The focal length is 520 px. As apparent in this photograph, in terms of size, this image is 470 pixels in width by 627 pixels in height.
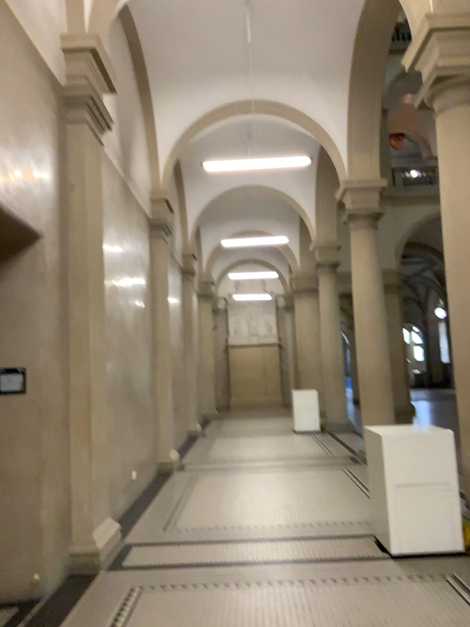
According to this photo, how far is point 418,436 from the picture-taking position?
443cm

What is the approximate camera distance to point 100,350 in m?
4.88

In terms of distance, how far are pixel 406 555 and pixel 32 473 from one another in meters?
3.01

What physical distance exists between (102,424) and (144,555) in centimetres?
121

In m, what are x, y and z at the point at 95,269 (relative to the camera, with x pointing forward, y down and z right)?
(4.87, -0.39, -1.30)

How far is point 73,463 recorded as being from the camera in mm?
4469

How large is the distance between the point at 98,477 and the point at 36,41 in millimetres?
3677

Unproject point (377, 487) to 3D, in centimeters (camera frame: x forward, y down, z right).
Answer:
(446, 149, 120)

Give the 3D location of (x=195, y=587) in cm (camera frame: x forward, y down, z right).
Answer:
(381, 200, -29)

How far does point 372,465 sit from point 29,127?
3888 millimetres

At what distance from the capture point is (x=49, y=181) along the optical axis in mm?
4305

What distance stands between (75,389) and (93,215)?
5.35 feet

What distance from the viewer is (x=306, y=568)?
159 inches

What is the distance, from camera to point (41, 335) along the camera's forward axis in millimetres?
4086

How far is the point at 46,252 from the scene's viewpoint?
418 cm

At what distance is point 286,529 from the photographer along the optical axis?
4789 mm

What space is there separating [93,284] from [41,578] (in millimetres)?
2419

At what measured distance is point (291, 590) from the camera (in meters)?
3.69
